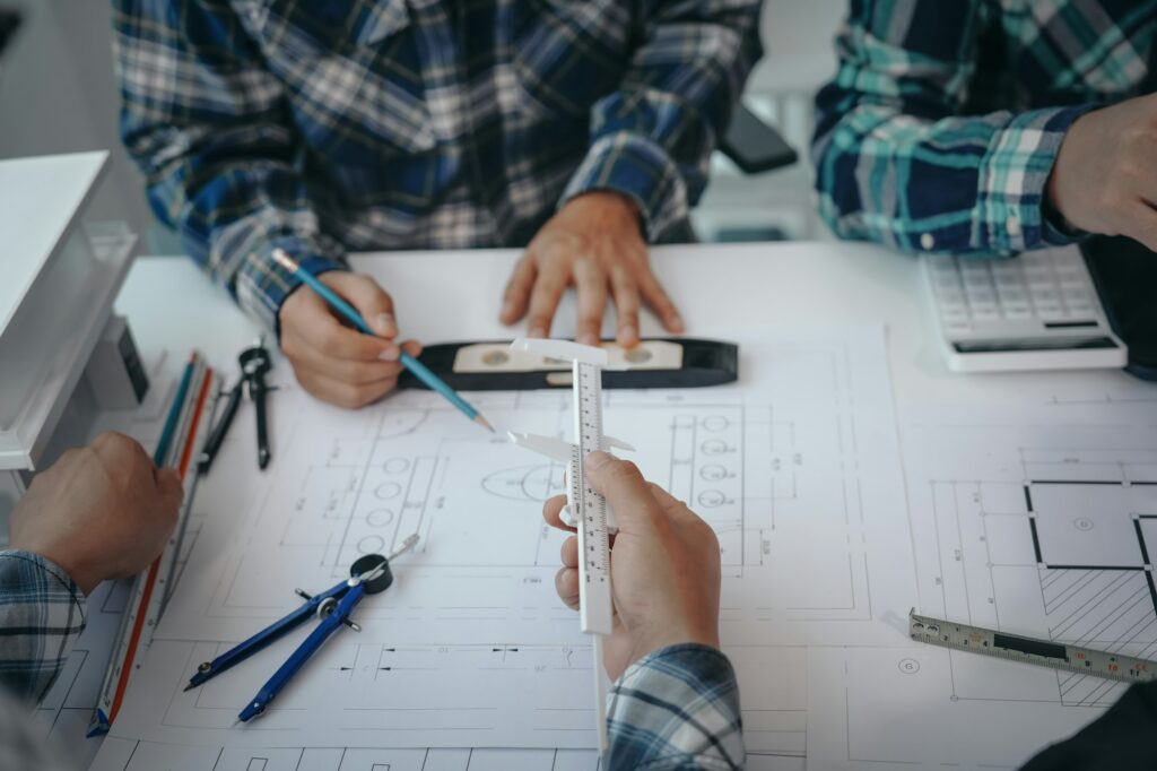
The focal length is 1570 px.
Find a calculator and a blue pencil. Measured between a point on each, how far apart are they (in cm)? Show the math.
Calculator: at (1020, 314), depth ≈ 100.8 cm
Blue pencil: at (366, 330), depth ≈ 103.6 cm
Offset in the image plane ≈ 42.5 cm
Depth offset = 103.6 - 100.8 = 2.8 cm
Distance = √(offset in the image plane² + depth offset²) = √(42.5² + 2.8²) = 42.6 cm
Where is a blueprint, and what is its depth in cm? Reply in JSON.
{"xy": [503, 564], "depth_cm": 91.4}
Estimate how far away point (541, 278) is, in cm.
108.3
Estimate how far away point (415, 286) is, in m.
1.118
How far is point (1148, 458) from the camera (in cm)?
92.3
